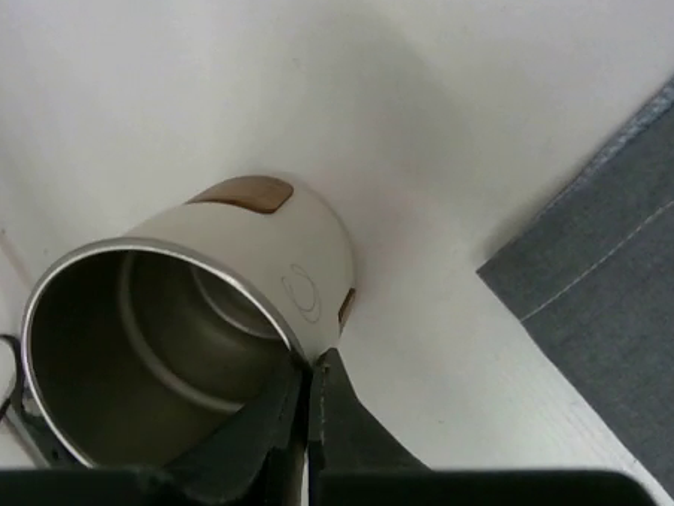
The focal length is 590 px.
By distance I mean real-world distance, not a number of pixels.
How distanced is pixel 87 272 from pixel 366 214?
9.0cm

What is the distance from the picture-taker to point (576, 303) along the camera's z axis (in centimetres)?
16.5

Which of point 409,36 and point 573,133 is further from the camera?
point 409,36

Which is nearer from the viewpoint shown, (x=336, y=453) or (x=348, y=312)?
(x=336, y=453)

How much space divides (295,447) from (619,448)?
124mm

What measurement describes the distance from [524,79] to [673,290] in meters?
0.067

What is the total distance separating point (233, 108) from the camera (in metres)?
0.222

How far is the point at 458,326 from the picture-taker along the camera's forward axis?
0.188 metres

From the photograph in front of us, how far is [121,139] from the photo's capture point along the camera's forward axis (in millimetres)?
263

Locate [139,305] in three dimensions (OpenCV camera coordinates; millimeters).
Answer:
(-60, 16, 179)

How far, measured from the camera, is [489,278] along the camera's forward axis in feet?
0.586

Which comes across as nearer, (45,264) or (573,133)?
(573,133)

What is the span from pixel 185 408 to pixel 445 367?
3.31 inches

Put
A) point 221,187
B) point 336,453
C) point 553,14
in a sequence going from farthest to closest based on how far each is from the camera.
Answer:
point 221,187 → point 553,14 → point 336,453

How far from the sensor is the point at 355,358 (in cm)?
21.5

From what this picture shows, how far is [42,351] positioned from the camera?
14.7 centimetres

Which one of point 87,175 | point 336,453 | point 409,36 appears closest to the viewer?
point 336,453

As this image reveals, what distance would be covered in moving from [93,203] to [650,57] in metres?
0.242

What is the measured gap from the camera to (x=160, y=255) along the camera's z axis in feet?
0.591

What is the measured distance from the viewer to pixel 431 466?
206 millimetres

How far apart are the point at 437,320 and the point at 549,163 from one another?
0.199ft

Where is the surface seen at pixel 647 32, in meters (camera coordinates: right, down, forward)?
(0.074, -0.053, 0.142)

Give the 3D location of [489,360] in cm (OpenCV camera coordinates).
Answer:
(4.8, 3.4, 18.5)
